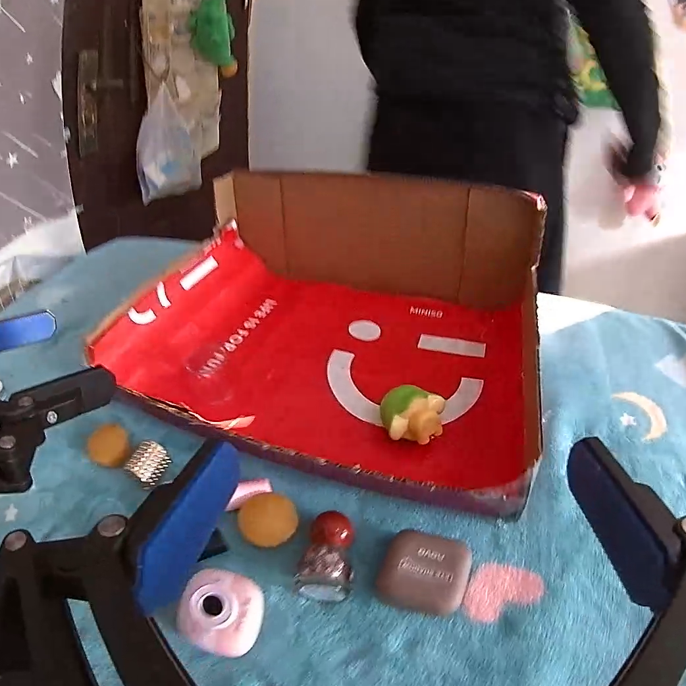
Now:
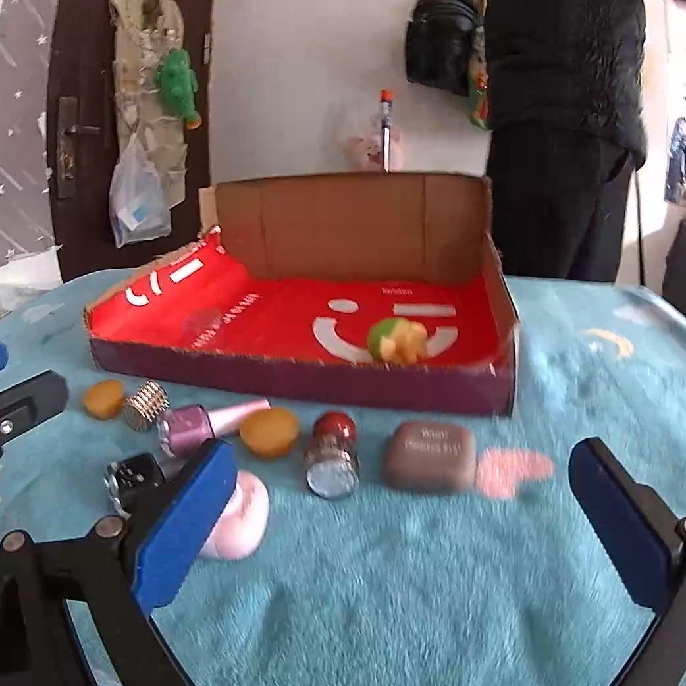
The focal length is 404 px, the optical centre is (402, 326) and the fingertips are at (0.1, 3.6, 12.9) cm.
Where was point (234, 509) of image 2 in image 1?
[231, 622]
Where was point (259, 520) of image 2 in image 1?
[254, 627]
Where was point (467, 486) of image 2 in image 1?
[452, 609]
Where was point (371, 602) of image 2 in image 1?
out of view
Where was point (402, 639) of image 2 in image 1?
out of view
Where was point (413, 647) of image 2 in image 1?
out of view
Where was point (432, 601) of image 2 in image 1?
out of view
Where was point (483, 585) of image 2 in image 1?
out of view
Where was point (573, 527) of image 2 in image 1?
[541, 663]
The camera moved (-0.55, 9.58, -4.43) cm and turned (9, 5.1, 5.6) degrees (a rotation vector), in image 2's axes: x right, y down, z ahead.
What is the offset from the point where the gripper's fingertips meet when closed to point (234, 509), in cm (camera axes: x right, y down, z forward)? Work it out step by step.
Same point in image 1: (231, 622)
Lens distortion: too large to triangulate
Estimated depth ~ 15.9 cm
Right of the camera ~ -7.6 cm
Down from the camera ~ 8.4 cm
From the fingertips = (right, down, depth) - fingertips = (-7.6, 8.4, 15.9) - (0.1, 3.6, 12.9) = (-7.7, 4.8, 3.0) cm
Would closing now pinch that exact spot? no
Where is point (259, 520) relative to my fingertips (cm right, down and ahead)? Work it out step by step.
Same point in image 1: (254, 627)
Lens distortion: too large to triangulate
Estimated depth ~ 16.5 cm
Right of the camera ~ -6.7 cm
Down from the camera ~ 9.1 cm
From the fingertips = (right, down, depth) - fingertips = (-6.7, 9.1, 16.5) - (0.1, 3.6, 12.9) = (-6.8, 5.5, 3.6) cm
Would closing now pinch that exact spot? no
